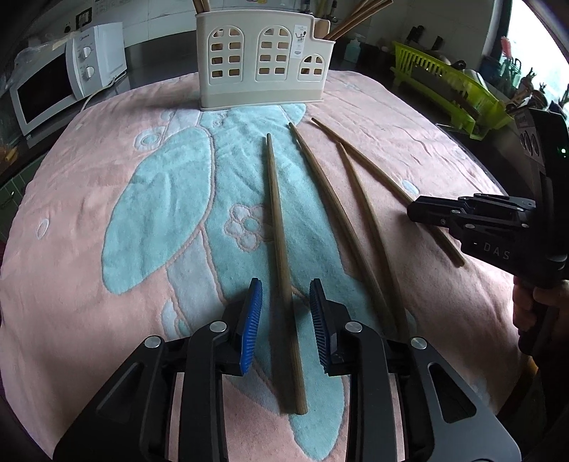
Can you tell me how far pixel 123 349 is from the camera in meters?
0.090

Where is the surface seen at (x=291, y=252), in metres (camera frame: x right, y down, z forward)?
(0.003, 0.015, 0.146)

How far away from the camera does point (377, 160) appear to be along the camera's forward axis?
223 mm

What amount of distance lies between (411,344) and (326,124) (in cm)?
26.2

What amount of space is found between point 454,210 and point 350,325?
0.438ft

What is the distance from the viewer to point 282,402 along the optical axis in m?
0.091

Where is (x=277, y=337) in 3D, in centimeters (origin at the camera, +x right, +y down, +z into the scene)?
(-0.5, 6.1, 11.4)

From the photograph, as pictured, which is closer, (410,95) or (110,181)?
(110,181)

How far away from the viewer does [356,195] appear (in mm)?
185

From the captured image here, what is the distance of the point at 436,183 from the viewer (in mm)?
222

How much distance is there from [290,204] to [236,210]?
0.041 metres

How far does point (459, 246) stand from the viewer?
0.549 ft

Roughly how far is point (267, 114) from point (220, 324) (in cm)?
25.7

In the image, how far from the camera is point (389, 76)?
2.251ft

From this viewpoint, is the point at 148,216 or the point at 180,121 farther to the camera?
the point at 180,121

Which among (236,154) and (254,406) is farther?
(236,154)

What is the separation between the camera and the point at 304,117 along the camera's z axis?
26.3cm
